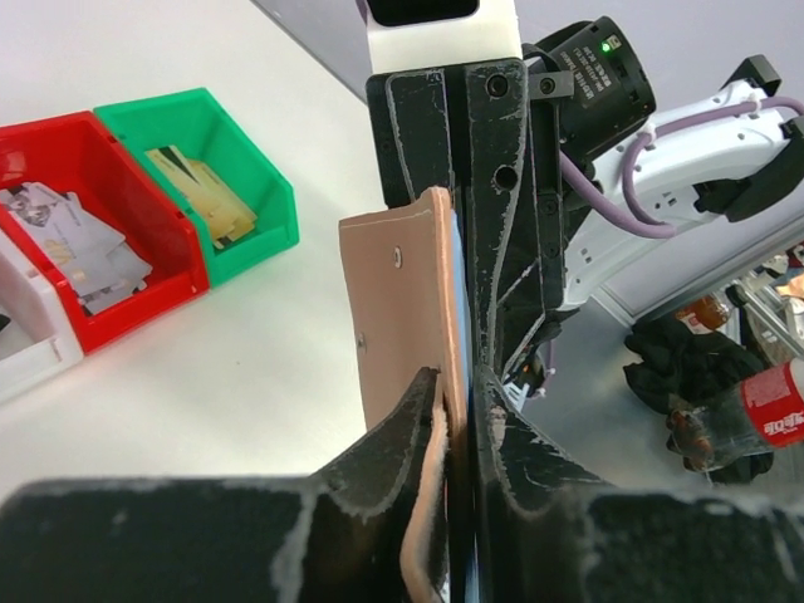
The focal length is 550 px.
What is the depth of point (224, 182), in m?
0.59
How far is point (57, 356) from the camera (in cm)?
40.4
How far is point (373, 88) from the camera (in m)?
0.20
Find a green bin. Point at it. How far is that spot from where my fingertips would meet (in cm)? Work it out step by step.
Where the fingertips would meet: pixel (455, 371), depth ≈ 14.9 cm
Green bin: pixel (181, 118), depth ≈ 55.0 cm
Ahead = object depth − fingertip depth = 55.0 − 14.9 = 40.1 cm
Right of the fingertips ≈ -28.4 cm
Down from the fingertips ≈ -20.6 cm
Distance = √(ahead² + right² + down²) = √(40.1² + (-28.4)² + (-20.6)²) = 53.3 cm
